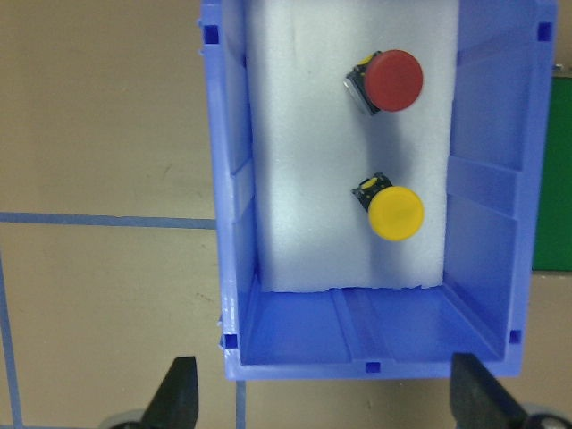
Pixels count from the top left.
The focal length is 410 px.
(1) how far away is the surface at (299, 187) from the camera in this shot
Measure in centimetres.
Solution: 35.7 centimetres
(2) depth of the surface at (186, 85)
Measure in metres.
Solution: 0.367 metres
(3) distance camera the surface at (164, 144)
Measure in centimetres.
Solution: 37.8 centimetres
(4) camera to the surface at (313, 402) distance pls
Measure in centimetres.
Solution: 44.3 centimetres
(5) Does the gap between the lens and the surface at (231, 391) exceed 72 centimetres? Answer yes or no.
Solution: No
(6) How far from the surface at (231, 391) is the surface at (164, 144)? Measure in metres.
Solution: 0.263 metres
